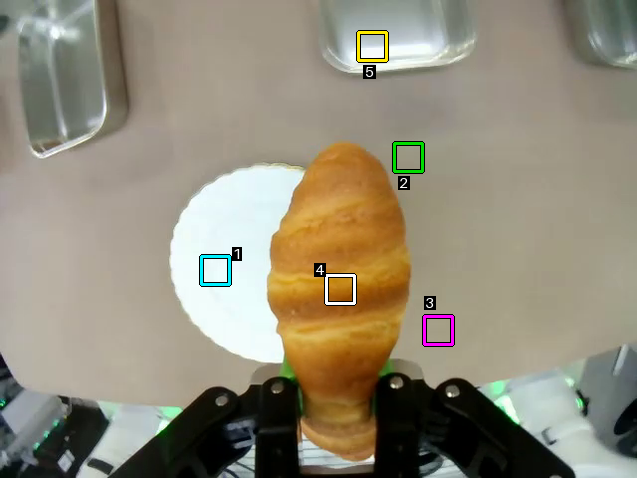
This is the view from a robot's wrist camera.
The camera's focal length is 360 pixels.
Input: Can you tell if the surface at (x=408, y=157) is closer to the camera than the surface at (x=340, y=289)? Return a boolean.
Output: False
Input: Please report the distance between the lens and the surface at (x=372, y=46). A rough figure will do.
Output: 298 mm
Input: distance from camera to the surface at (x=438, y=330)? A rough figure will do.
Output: 390 mm
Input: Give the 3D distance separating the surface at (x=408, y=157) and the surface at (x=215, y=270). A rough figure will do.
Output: 232 mm
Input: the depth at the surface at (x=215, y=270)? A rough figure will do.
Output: 377 mm
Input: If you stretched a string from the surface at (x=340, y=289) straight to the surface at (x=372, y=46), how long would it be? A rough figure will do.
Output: 275 mm
